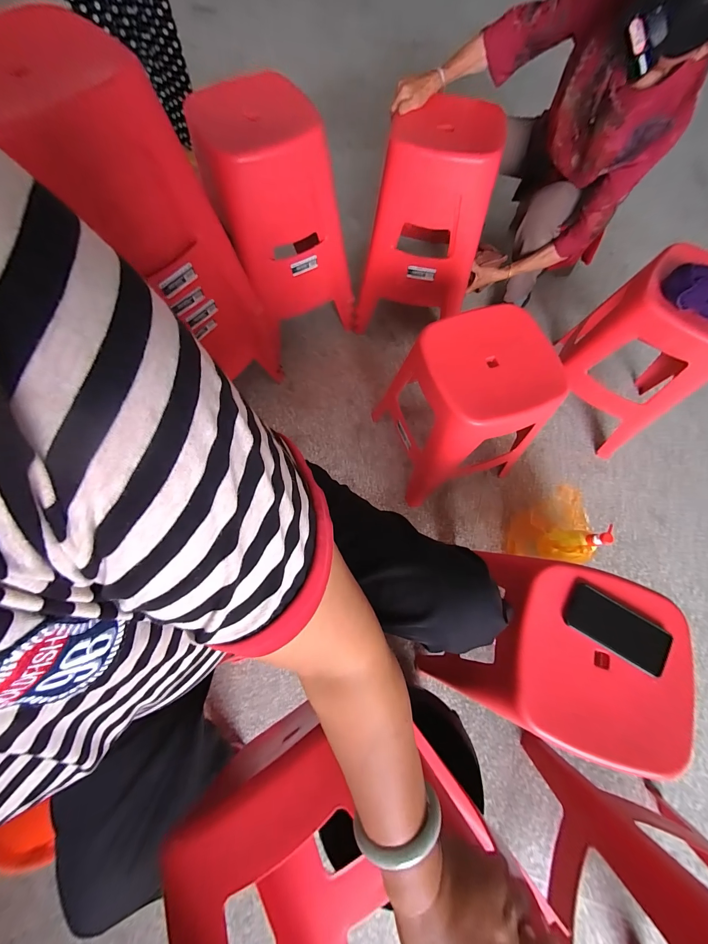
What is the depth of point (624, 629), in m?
0.55
